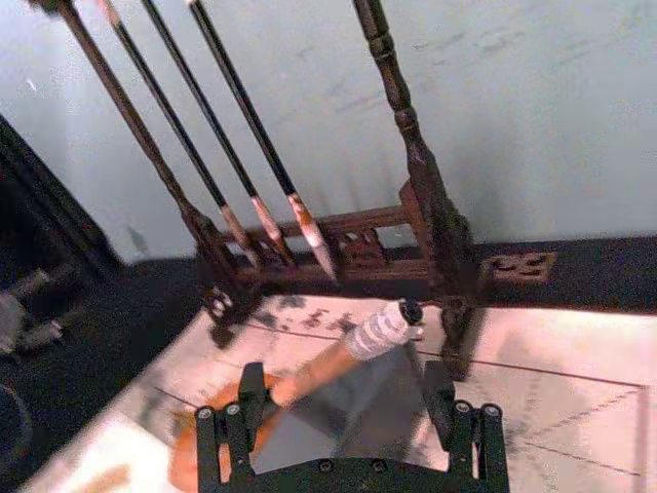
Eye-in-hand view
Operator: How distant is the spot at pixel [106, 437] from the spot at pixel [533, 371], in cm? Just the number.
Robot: 37
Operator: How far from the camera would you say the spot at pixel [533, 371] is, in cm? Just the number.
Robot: 25
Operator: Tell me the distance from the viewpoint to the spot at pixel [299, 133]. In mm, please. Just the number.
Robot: 431
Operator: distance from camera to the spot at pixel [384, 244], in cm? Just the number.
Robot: 45
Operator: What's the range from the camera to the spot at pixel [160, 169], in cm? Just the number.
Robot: 38
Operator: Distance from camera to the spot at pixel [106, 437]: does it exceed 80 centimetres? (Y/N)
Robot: N
